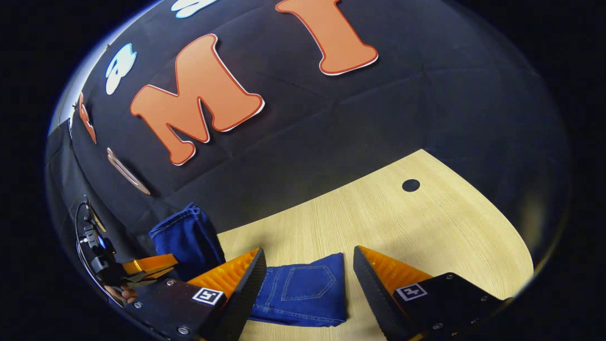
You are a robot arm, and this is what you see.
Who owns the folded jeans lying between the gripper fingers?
Can't tell from the photo.
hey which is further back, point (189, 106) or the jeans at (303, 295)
Point (189, 106).
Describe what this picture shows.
A gripper with black and orange fingers is over a light wooden table with folded blue denim on it, in front of a black cloth backdrop decorated with large orange letters.
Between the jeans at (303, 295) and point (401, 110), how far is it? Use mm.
About 587 millimetres apart.
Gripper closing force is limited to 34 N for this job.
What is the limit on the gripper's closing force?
34 N
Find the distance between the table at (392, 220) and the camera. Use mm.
Looks like 382 millimetres.
